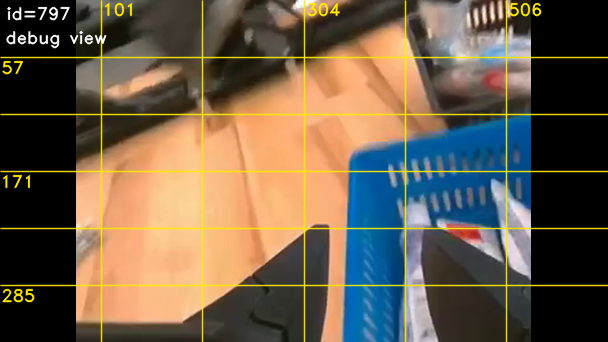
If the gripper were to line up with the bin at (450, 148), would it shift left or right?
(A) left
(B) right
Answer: B
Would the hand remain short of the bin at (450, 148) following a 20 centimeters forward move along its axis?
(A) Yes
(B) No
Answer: B
